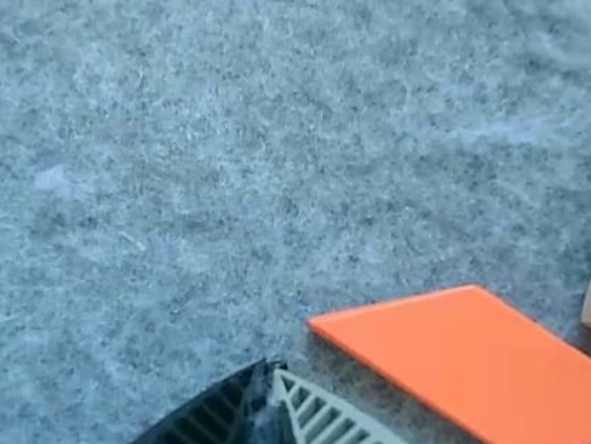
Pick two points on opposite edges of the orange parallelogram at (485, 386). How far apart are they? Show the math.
Real span ≈ 2.5 cm
Edge pixels: (460, 426), (529, 318)
Span in the image = √((529 − 460)² + (426 − 318)²) = 128 px
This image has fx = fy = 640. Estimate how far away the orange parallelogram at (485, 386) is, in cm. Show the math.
Depth = focal length × real span / span in the image = 640 × 2.5 / 128 = 12.5 cm
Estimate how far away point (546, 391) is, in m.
0.124
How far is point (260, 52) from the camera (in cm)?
13.7
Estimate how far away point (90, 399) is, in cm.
13.0
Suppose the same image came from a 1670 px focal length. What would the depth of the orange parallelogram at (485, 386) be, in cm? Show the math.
Depth = focal length × real span / span in the image = 1670 × 2.5 / 128 = 32.6 cm
